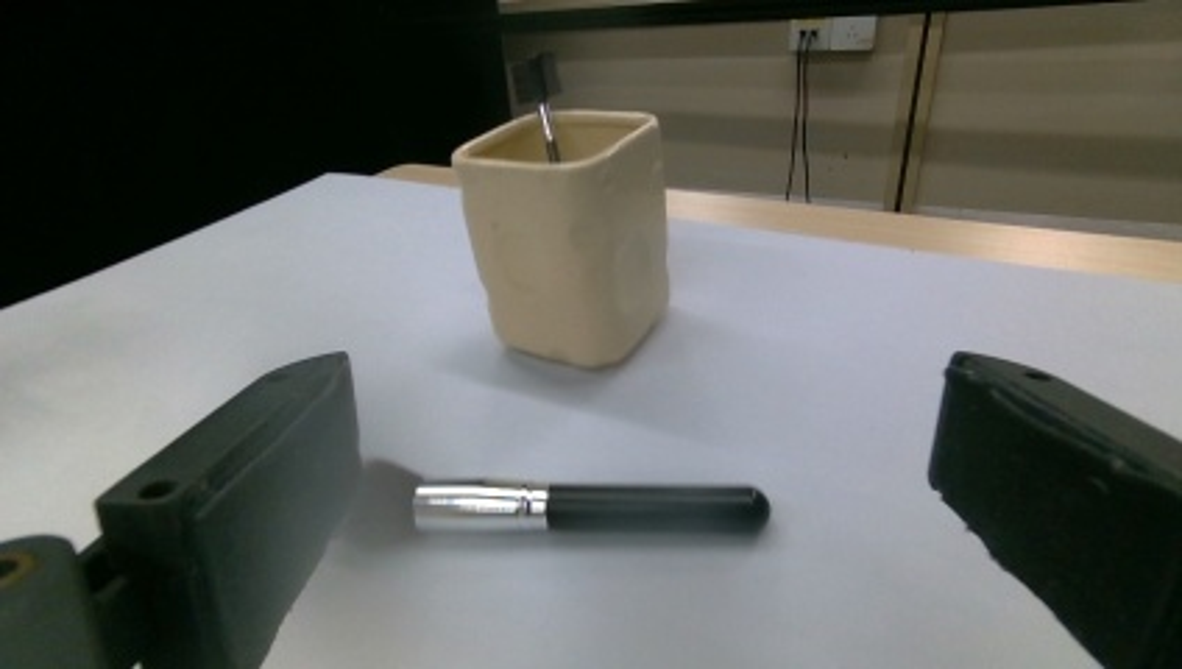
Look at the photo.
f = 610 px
40 millimeters: is the cream square cup wider than that? Reply YES or NO.
Answer: YES
How far does the cream square cup lie from the point of view of this shot? Roughly is fine.
Answer: 258 millimeters
